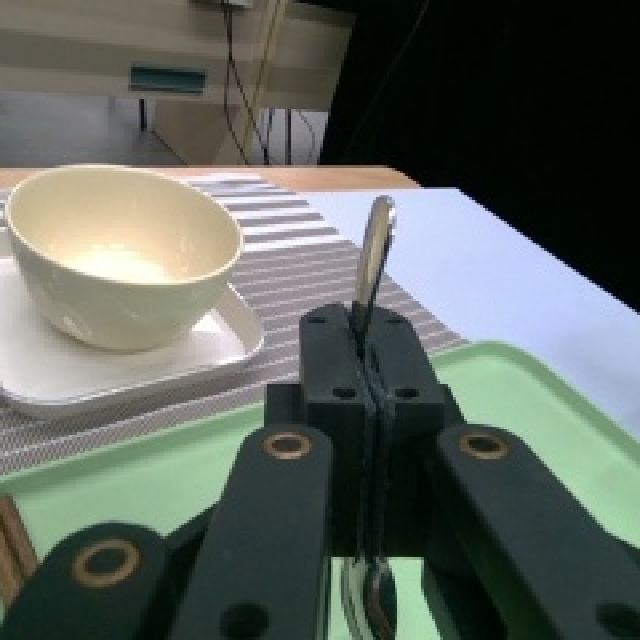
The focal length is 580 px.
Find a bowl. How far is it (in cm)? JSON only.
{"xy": [126, 244], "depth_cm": 35.2}
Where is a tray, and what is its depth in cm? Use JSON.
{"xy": [57, 377], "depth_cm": 28.8}
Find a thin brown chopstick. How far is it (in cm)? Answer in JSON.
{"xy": [9, 550], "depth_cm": 20.9}
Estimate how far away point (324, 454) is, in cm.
7.0
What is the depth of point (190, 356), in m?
0.326
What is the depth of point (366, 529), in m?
0.083
